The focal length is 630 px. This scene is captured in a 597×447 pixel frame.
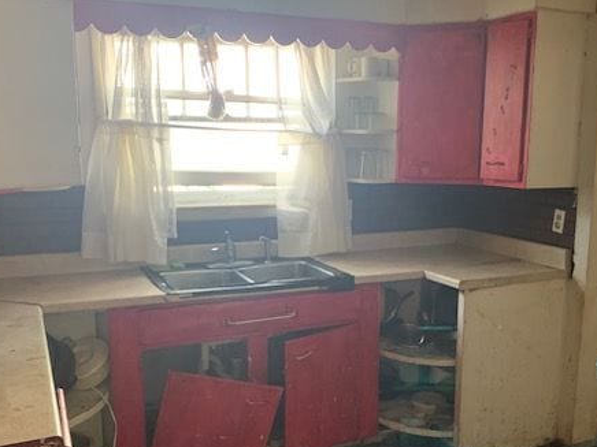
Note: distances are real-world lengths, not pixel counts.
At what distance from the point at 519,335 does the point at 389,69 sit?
1.37 meters

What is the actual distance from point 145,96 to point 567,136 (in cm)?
176

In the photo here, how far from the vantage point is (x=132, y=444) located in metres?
2.38

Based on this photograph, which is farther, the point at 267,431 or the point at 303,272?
the point at 303,272

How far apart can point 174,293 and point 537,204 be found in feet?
5.69

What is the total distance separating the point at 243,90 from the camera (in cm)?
293

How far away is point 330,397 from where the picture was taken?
8.63ft

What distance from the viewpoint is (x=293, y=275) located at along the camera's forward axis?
2957 millimetres

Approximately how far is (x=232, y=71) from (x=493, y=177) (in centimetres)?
127

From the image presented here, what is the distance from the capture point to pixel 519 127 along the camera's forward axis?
263 centimetres

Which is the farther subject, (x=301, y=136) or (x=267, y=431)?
(x=301, y=136)

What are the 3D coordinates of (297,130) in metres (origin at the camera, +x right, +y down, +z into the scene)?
(0.00, -0.42, 2.90)

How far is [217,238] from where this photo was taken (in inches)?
117

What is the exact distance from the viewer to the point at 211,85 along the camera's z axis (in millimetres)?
2790

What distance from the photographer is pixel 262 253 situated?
3011 millimetres

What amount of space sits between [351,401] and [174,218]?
1095 mm

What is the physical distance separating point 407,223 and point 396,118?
638 mm

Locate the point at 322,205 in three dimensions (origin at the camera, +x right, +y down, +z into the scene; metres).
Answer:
(0.11, -0.08, 2.92)

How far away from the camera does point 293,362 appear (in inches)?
98.8

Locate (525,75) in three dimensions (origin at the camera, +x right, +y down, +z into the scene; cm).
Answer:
(94, -61, 260)
